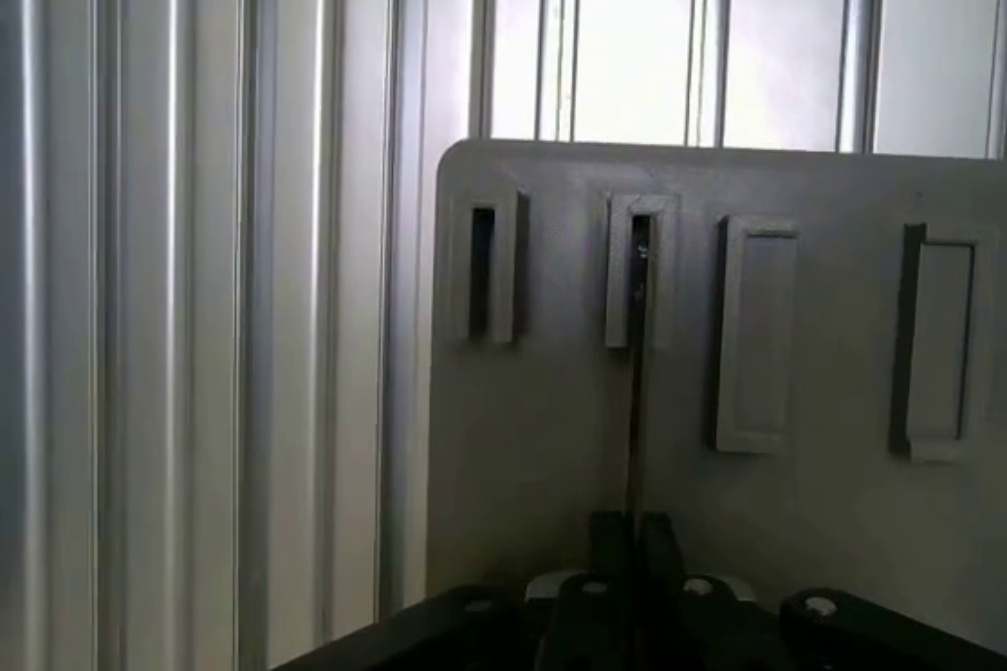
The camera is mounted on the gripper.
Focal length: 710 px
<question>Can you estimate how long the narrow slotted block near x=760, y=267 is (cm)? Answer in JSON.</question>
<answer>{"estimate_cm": 5.7}</answer>
